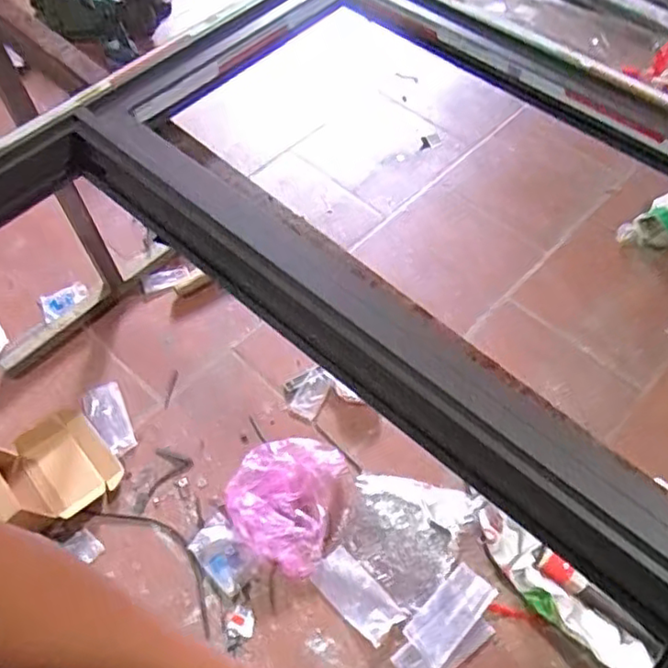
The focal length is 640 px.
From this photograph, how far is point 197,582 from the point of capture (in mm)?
1292

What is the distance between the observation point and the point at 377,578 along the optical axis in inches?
51.09

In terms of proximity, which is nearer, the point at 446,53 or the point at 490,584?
the point at 446,53

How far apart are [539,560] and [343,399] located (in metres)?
0.528

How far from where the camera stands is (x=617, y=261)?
175.9 centimetres

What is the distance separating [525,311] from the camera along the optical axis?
64.41 inches

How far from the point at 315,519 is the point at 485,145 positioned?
1.280 m

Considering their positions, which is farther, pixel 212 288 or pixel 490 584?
pixel 212 288

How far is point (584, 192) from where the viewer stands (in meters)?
1.823

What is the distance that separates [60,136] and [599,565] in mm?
668

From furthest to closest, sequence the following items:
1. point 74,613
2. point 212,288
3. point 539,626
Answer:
1. point 212,288
2. point 539,626
3. point 74,613

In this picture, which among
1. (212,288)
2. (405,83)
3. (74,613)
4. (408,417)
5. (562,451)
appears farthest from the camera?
(405,83)

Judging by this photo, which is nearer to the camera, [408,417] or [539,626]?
[408,417]

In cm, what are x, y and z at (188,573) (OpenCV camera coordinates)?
(-29.5, 48.5, 129.6)

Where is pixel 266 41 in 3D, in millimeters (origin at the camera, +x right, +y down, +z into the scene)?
(-87, -378, 827)

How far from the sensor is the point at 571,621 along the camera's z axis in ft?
3.964

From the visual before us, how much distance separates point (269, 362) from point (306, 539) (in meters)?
0.432

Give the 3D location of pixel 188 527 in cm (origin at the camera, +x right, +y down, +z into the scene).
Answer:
(-30.4, 40.3, 133.5)

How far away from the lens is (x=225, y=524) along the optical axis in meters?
1.324

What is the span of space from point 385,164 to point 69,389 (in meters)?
1.106

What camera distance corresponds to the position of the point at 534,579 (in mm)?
1262

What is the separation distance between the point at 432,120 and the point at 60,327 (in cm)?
130.3

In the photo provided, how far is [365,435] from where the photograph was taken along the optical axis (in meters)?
1.436
